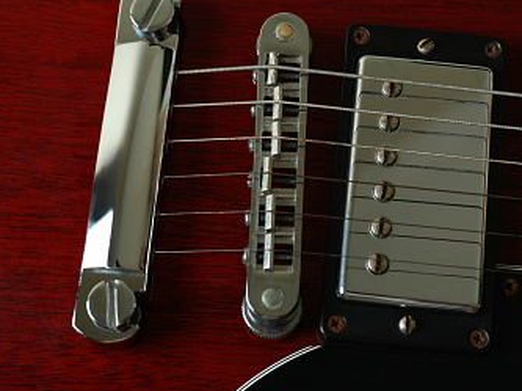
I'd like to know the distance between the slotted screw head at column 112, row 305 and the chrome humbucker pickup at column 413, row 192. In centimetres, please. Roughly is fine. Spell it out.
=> Nine centimetres
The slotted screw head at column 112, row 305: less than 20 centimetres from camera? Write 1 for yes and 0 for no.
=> 0
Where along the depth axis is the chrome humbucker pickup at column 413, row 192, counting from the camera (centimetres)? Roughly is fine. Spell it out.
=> Thirty-four centimetres
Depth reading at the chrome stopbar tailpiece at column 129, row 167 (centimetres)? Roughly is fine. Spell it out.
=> Thirty-four centimetres
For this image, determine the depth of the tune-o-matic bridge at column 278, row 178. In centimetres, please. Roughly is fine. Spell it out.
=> Thirty-four centimetres
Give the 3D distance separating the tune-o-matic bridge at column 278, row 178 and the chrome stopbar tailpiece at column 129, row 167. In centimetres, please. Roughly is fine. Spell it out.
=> Four centimetres
